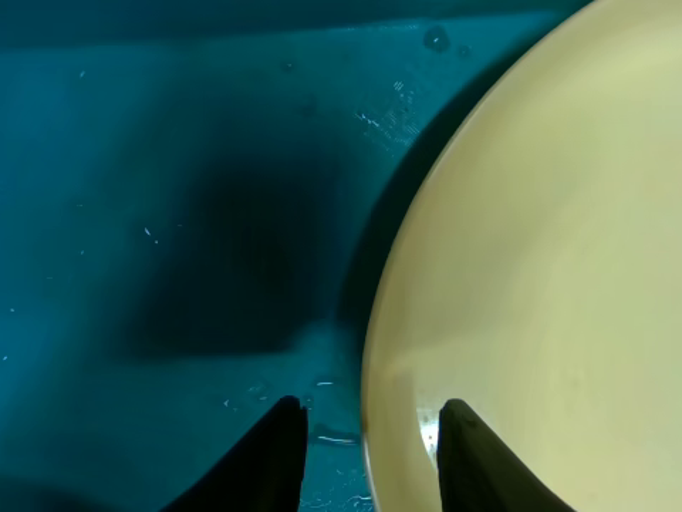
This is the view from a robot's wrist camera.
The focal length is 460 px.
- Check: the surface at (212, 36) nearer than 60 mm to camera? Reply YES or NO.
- NO
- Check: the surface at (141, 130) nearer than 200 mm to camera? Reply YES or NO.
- YES
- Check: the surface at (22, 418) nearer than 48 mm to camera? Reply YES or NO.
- NO
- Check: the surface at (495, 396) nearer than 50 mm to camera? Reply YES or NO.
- NO
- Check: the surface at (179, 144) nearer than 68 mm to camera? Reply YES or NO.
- NO
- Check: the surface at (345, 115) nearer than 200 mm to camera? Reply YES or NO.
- YES
